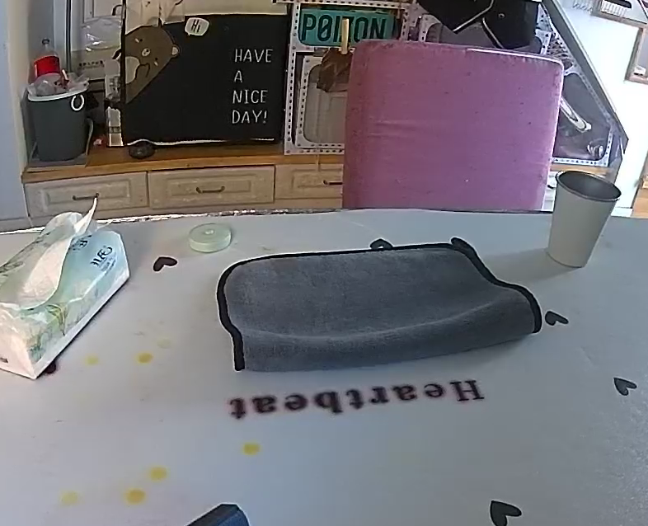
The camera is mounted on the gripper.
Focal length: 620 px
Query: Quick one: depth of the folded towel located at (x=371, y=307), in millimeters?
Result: Close to 605 millimeters.
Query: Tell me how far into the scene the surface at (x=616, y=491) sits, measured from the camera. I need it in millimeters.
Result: It's roughly 419 millimeters from the lens.
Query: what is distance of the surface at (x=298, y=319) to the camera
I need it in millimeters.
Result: That's 581 millimeters.
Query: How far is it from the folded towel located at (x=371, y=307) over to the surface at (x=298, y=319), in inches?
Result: 3.0 inches
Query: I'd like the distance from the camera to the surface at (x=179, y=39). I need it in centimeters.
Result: Its depth is about 206.8 centimeters.
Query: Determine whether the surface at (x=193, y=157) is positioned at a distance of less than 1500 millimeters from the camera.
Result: no
